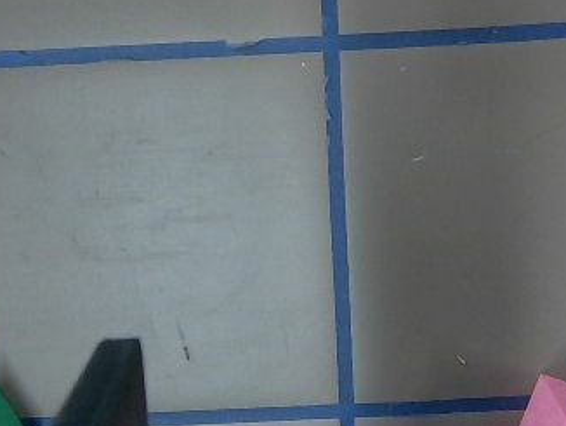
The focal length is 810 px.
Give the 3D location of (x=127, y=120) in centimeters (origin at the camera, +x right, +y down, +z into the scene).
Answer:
(-9.4, -5.6, 49.8)

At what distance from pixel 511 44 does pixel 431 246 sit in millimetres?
133

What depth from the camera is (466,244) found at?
50.4 cm

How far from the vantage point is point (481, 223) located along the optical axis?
1.640 feet

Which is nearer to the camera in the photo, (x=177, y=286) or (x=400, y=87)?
(x=400, y=87)

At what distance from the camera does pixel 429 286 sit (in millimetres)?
511

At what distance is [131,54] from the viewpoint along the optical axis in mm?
488

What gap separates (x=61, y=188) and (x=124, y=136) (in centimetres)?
5.2

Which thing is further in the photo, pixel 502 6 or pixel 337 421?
pixel 337 421

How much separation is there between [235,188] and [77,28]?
0.441 feet

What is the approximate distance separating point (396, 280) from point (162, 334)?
15.3 centimetres

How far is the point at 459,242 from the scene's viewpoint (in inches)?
19.83

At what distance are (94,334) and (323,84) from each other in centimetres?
21.6

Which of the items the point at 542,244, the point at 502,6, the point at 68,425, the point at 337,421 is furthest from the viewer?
the point at 337,421

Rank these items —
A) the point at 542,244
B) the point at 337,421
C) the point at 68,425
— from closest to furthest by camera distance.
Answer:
1. the point at 68,425
2. the point at 542,244
3. the point at 337,421

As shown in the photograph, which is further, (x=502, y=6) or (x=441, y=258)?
(x=441, y=258)

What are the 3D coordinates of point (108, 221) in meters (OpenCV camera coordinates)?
(-0.108, 0.005, 0.513)

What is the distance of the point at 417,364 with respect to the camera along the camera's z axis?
524 millimetres

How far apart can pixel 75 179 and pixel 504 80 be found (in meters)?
0.27

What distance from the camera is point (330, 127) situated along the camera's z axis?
19.34 inches

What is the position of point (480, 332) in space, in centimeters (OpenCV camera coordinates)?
(12.5, 7.6, 51.7)

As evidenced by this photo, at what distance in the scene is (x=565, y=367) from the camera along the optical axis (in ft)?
1.70

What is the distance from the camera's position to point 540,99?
480mm
